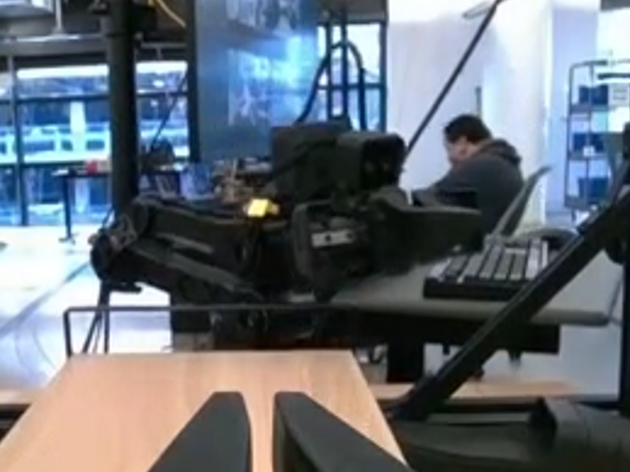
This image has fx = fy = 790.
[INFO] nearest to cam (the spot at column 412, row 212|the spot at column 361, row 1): spot at column 412, row 212
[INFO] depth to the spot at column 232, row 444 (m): 0.086
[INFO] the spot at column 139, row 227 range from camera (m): 0.882
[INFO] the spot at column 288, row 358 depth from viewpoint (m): 0.512
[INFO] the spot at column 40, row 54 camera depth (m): 5.412
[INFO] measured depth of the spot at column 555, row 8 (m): 5.150
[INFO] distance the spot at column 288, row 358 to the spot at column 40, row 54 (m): 5.439
